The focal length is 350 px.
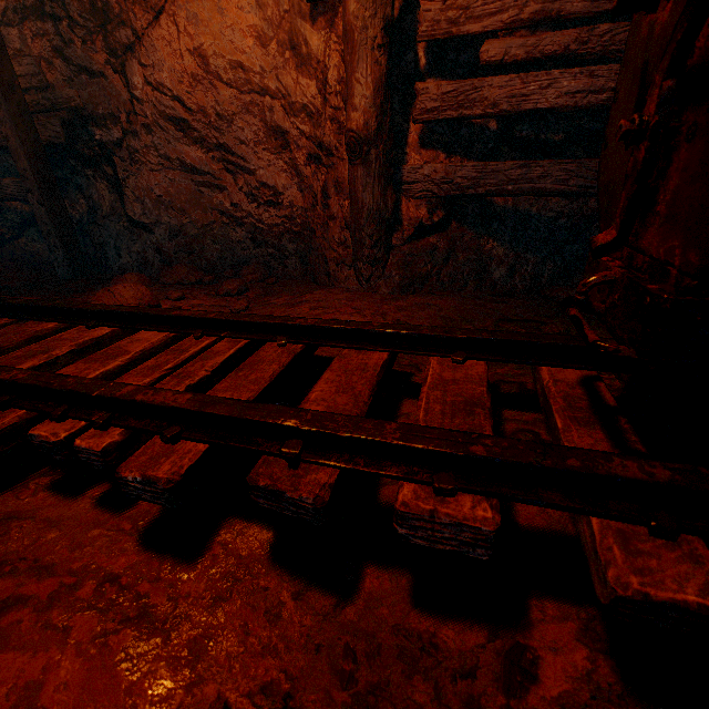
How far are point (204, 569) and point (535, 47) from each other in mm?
3389

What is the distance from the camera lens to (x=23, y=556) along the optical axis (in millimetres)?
1000

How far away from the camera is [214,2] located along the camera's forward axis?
3.00m

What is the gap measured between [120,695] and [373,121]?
300cm

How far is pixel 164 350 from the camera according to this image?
6.07 feet

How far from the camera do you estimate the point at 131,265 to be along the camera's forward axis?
4.20 m

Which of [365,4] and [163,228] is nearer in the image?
[365,4]

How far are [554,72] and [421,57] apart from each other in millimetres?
962

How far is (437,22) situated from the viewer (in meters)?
2.44

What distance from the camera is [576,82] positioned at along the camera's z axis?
236 centimetres

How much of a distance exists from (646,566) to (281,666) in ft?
2.65

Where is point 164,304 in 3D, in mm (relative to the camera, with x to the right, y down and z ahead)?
(-1476, -392, 2754)

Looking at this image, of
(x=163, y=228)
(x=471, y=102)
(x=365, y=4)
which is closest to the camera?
(x=365, y=4)

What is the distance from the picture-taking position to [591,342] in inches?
34.8

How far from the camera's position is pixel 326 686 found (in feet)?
2.60

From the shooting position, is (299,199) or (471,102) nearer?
(471,102)

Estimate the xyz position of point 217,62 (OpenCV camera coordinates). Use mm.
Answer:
(-1229, -2621, 3184)

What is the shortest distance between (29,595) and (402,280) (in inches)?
109

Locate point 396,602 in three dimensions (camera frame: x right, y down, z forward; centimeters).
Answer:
(11, 67, 95)

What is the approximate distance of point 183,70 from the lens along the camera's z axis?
3.21m

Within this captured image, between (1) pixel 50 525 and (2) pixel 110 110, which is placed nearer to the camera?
(1) pixel 50 525

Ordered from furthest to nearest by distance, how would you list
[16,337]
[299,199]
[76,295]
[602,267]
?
[299,199]
[76,295]
[16,337]
[602,267]

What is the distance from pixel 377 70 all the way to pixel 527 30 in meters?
1.20
